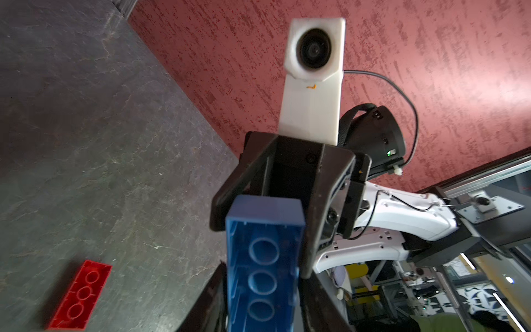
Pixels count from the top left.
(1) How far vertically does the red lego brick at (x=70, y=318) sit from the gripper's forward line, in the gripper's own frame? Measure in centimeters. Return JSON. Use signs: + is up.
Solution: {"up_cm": -14.7}
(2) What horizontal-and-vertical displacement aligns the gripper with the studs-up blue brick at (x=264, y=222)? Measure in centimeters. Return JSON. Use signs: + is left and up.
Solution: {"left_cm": 0.0, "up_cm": 3.7}
